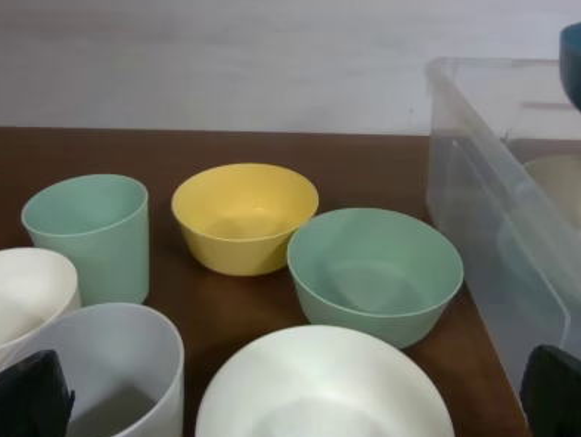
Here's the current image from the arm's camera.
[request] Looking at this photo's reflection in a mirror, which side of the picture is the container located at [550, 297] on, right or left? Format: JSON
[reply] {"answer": "left"}
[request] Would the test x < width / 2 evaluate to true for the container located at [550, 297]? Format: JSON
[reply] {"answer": "no"}
